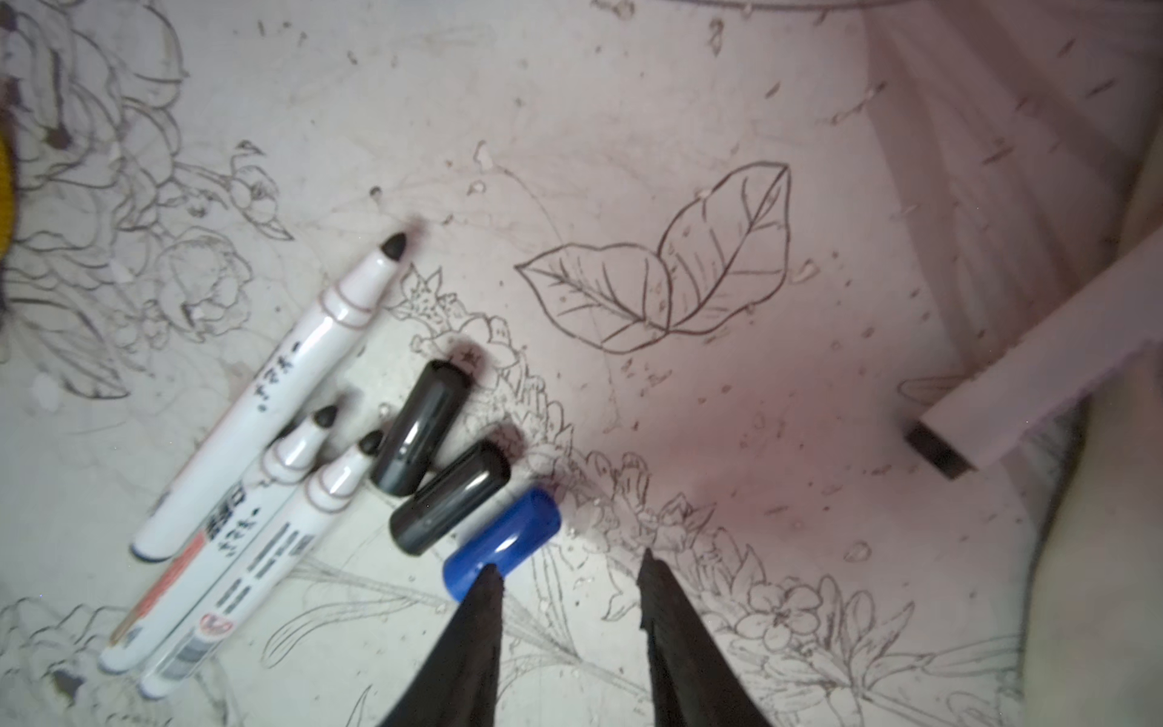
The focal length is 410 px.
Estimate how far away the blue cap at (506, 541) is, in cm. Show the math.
Actual size ~ 3.8 cm
Endpoints: (448, 591), (554, 501)
Size in the image = sqrt((554 - 448)**2 + (591 - 501)**2) = 139 px
Depth = focal length * actual size / size in the image = 410 * 3.8 / 139 = 11.2 cm
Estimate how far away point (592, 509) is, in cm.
11.5
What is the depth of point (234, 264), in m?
0.11
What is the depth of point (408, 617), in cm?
13.0
